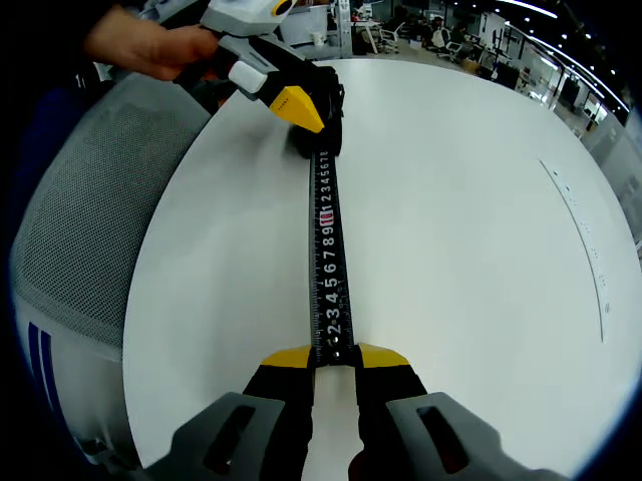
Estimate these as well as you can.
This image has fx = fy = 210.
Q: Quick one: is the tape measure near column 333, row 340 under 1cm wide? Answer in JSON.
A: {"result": false}
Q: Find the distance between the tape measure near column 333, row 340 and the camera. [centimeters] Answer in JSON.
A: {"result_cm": 11.4}
